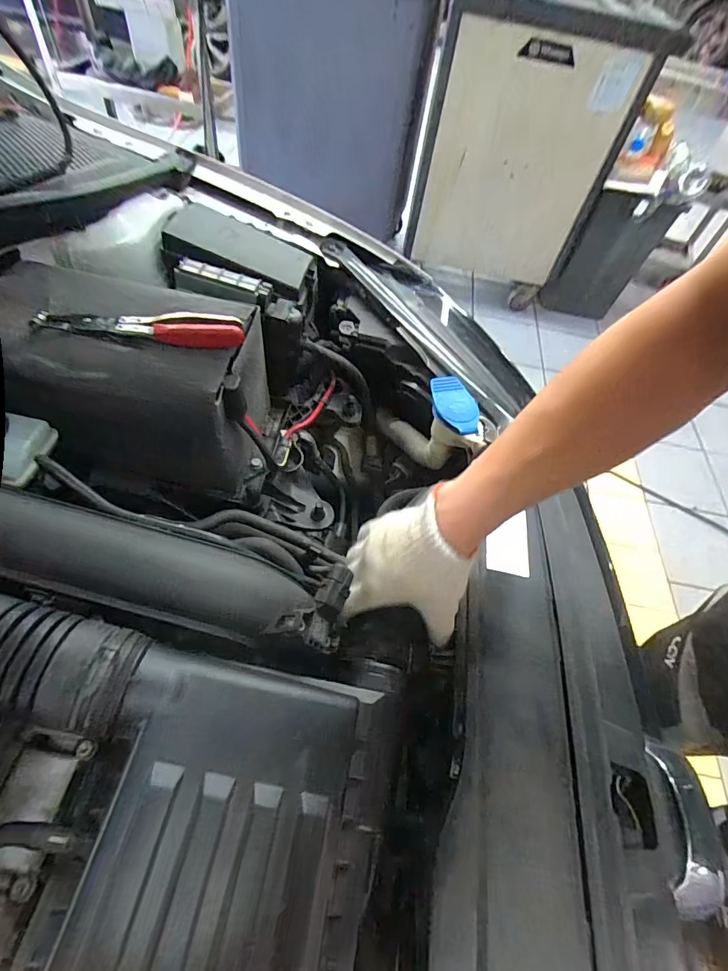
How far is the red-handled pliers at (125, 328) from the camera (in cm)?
47.5
